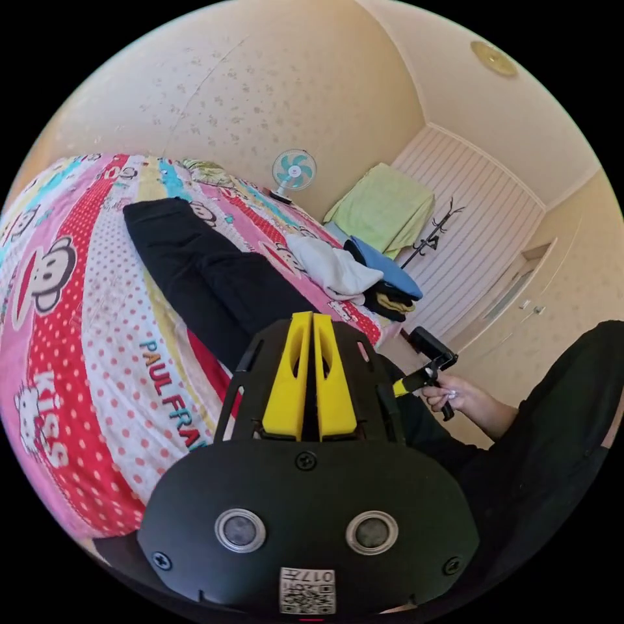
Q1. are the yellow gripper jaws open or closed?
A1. Closed, or nearly so

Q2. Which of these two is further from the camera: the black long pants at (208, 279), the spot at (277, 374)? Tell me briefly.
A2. the black long pants at (208, 279)

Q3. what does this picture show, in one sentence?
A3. A handheld gripper is pointed at a bed with clothes laid out on a bright patterned cover, in a room with floral wallpaper.

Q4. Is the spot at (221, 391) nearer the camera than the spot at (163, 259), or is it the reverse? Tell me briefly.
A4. The spot at (221, 391), it seems.

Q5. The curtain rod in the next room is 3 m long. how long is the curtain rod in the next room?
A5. The curtain rod is 3 m long.

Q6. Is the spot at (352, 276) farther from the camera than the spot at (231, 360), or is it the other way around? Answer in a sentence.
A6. My answer is the spot at (352, 276).

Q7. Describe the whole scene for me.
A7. A fisheye view of a bedroom, with a black gripper with yellow jaws in the foreground. A bed with a colorful cartoon monkey print cover has dark pants and some other clothes on it. A fan, a green cloth and a coat rack are further back, and someone on the right is holding another device with a yellow tip.

